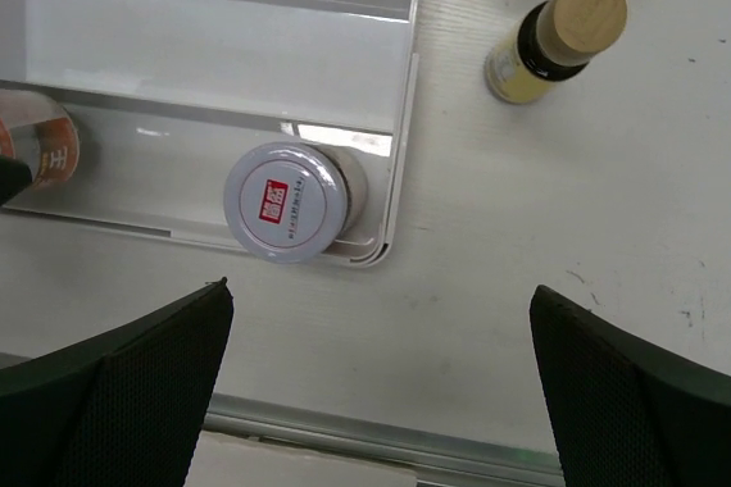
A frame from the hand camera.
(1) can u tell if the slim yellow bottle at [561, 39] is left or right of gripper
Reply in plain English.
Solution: Right, no doubt.
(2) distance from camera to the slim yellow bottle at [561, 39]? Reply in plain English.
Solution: Depth: 18.9 centimeters.
